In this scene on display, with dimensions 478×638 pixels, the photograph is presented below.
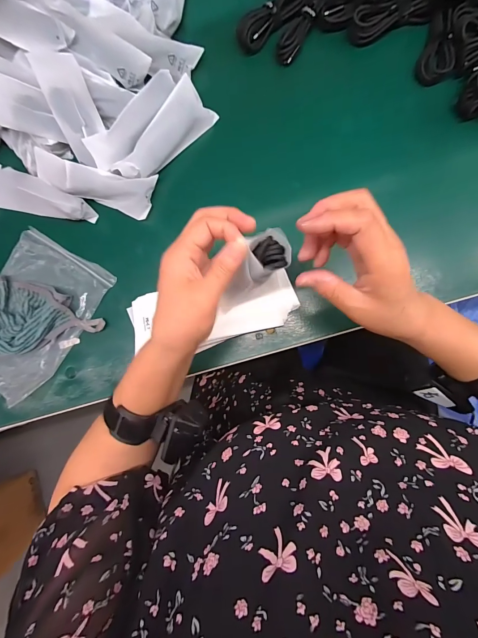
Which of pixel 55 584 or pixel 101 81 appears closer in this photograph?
pixel 55 584

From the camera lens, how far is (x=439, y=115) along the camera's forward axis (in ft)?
1.29

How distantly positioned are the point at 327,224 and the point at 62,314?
358 mm

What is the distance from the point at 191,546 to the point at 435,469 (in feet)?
0.58

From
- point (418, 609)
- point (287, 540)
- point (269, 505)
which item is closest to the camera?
point (418, 609)

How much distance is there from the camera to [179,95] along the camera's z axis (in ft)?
1.24

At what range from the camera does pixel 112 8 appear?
396 mm

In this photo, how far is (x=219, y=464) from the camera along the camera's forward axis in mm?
256

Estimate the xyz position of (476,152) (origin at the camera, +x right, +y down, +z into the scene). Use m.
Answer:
(0.305, -0.215, 0.386)

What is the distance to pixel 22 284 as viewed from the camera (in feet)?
1.36

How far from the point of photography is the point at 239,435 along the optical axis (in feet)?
0.89

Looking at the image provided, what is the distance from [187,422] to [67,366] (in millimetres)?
224

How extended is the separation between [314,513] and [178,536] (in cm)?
9.3

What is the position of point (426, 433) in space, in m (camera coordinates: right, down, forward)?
(0.149, 0.090, 0.244)

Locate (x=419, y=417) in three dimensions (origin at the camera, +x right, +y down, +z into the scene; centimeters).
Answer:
(15.6, 8.4, 26.5)

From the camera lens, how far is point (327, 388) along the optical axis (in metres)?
0.41

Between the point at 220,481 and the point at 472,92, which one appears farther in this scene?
the point at 472,92

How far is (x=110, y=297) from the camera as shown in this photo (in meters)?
0.41

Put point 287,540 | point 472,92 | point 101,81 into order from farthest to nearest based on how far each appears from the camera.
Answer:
point 101,81, point 472,92, point 287,540

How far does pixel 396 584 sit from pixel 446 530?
0.05m

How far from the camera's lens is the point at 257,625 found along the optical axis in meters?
0.15

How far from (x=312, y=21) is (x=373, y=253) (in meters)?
0.38

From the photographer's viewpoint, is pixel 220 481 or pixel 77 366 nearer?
pixel 220 481
